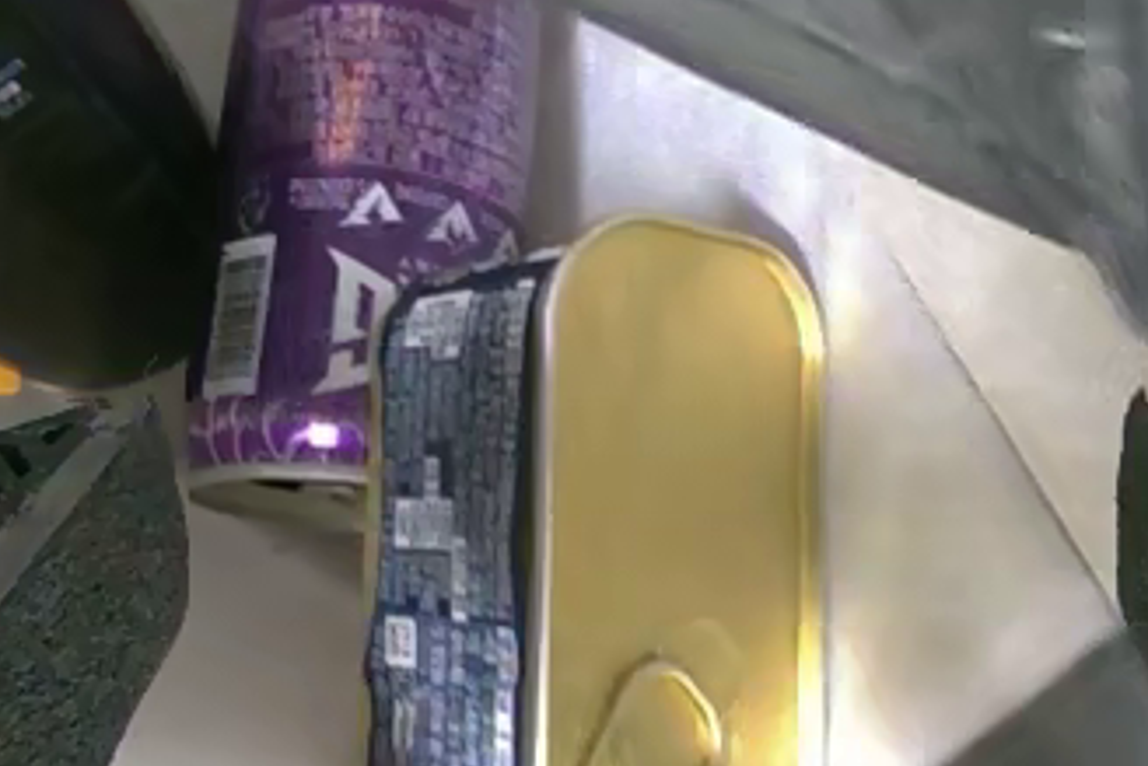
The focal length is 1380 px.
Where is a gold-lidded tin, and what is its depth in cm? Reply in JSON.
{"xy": [596, 624], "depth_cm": 20.1}
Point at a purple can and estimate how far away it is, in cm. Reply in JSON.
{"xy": [379, 75], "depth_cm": 23.8}
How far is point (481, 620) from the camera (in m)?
0.200
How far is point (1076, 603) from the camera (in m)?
0.250
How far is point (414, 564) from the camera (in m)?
0.210
